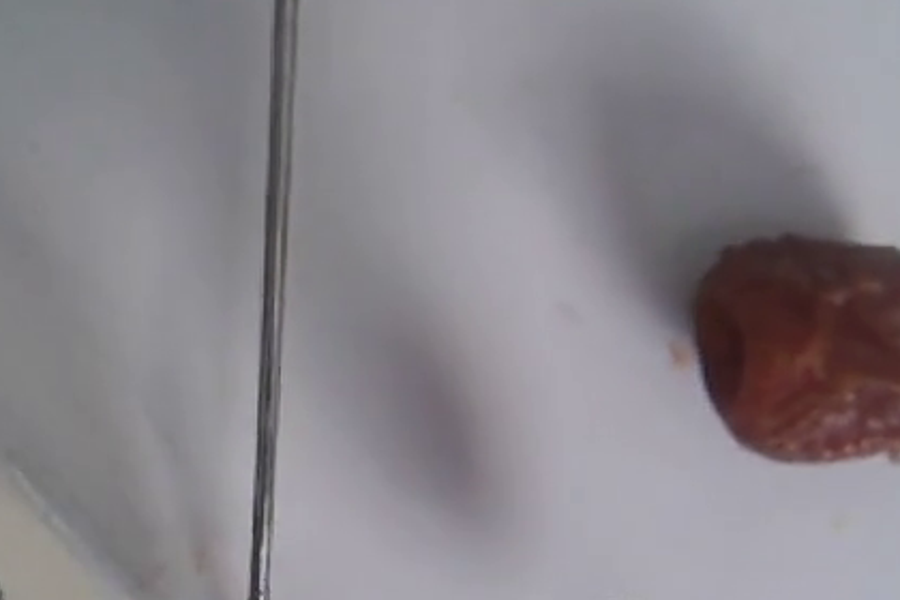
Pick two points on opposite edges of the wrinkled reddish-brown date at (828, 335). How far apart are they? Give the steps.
Real span ≈ 2.3 cm
Opposite edges: (828, 241), (828, 459)
Apparent span = 459 − 241 = 218 px
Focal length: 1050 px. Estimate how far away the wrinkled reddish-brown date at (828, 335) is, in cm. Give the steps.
Distance from the camera = focal length × real span ÷ apparent span = 1050 × 2.3 ÷ 218 = 11.1 cm
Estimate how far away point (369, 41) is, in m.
0.124
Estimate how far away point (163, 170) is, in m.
0.130
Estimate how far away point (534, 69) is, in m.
0.123
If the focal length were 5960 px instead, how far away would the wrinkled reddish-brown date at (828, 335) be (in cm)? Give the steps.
Distance from the camera = focal length × real span ÷ apparent span = 5960 × 2.3 ÷ 218 = 62.9 cm
